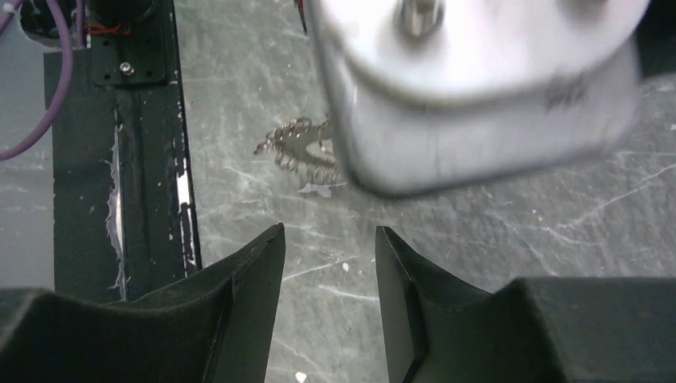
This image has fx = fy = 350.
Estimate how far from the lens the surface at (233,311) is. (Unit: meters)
It's 0.078 meters away.
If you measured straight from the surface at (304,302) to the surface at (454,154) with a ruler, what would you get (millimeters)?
About 311 millimeters apart.
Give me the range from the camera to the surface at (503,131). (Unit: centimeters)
Roughly 4.2 centimeters from the viewpoint.
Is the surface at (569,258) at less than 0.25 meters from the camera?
No
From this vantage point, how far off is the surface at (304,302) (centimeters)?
Looks like 32.9 centimeters.
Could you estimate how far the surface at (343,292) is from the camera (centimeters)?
Estimated at 33.7 centimeters.
